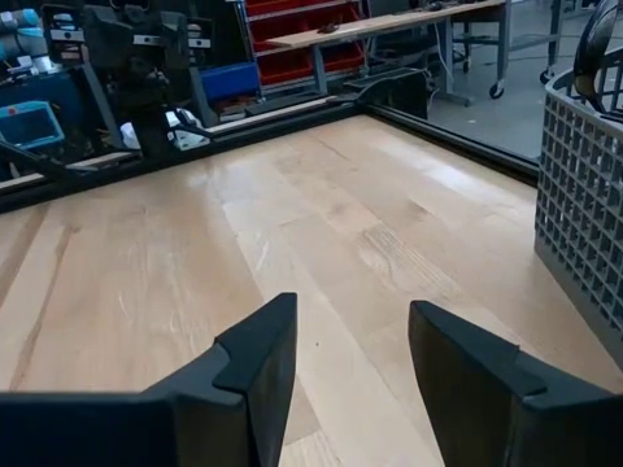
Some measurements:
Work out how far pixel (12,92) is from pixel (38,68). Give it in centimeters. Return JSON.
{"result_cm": 19.7}
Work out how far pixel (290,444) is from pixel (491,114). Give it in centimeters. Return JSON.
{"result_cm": 336.1}
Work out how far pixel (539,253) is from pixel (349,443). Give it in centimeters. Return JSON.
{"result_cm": 21.4}
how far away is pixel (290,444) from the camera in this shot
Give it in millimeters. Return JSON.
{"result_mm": 231}
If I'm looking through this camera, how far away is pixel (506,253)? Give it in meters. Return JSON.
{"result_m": 0.342}
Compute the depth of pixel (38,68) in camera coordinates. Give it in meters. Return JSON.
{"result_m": 2.347}
